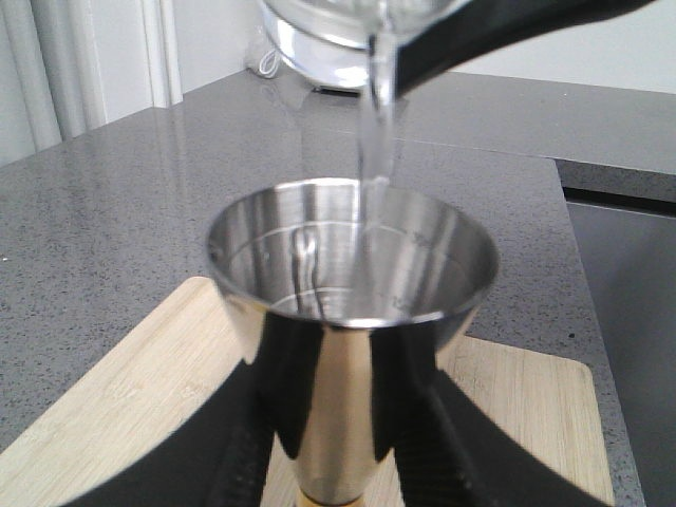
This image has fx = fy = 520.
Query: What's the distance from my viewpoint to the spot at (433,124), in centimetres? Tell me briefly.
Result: From where the picture was taken, the spot at (433,124) is about 85.5 cm away.
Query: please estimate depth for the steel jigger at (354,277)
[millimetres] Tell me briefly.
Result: From the lens, the steel jigger at (354,277) is about 107 mm away.
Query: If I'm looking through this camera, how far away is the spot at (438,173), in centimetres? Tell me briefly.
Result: From the viewpoint of this photo, the spot at (438,173) is 65.2 cm away.
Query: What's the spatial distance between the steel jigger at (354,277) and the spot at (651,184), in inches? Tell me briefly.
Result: The distance of the steel jigger at (354,277) from the spot at (651,184) is about 29.0 in.
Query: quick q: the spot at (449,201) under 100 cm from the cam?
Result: Yes
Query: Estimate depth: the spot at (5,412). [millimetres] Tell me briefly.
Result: The spot at (5,412) sits 286 mm from the camera.
